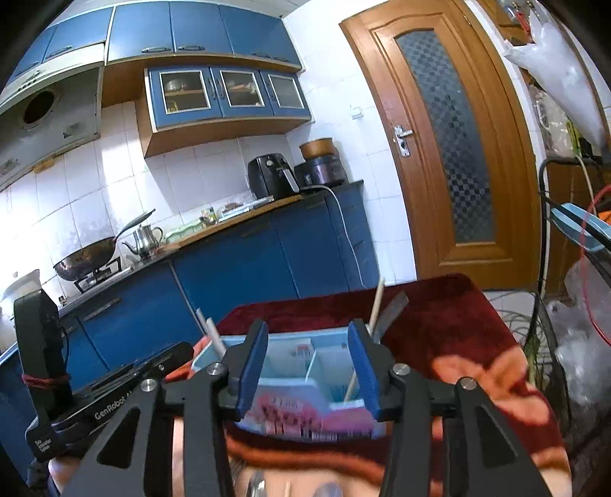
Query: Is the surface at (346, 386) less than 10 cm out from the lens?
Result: nope
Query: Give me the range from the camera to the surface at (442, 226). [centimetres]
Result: I'd say 115.4 cm.
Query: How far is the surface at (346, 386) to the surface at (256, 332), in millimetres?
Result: ~170 mm
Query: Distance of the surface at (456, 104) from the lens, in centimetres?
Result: 80.6 cm.
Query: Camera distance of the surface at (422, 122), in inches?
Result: 37.8 in from the camera.
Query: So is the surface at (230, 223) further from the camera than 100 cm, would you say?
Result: nope
